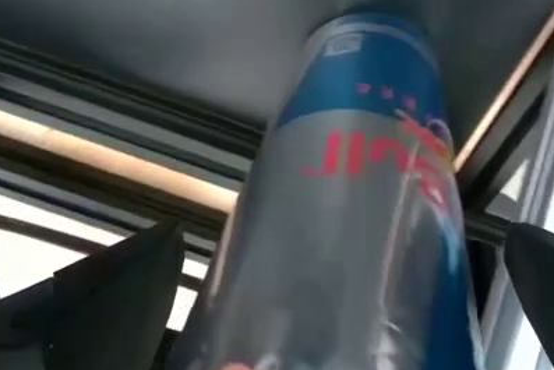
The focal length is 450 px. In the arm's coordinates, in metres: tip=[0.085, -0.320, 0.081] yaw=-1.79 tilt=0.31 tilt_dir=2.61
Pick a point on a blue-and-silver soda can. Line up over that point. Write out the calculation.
Blue-and-silver soda can: pixel (362, 197)
Going straight down, the gripper lands at: (349, 102)
Error right in the picture ≈ 0.003 m
Error up in the picture ≈ 0.025 m, after correcting for the viewing angle (in raw pixels, the point is below the landing spot)
Picture right, in the arm's axes = (cos(yaw), sin(yaw)) = (cos(-1.79), sin(-1.79)) = (-0.217, -0.976)
Picture up, in the arm's axes = (-sin(yaw), cos(yaw)) = (0.976, -0.217)
Move = error right · picture right + error up · picture up = 0.003 · (-0.217, -0.976) + 0.025 · (0.976, -0.217) = (0.024, -0.008) m
Goal = tip + move = (0.085, -0.320) + (0.024, -0.008) = (0.109, -0.328) m
Length of the move = √(0.024² + (-0.008)²) = 0.025 m
Already lined up (within 0.02 m)? 0.025 ≥ 0.02, so no
